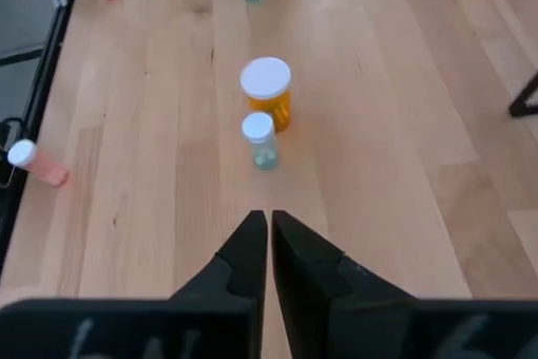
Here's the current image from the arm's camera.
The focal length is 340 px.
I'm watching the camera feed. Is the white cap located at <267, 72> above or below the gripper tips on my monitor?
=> The white cap located at <267, 72> appears above the gripper tips in the photo.
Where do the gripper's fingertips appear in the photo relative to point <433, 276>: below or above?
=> The gripper's fingertips appear above point <433, 276> in the photo.
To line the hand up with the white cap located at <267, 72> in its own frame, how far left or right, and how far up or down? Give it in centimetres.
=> It's 1.8 cm right and 2.7 cm up.
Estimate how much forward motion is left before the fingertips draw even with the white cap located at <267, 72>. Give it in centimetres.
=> It's 22.4 cm.
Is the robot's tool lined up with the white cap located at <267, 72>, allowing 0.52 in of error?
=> No.
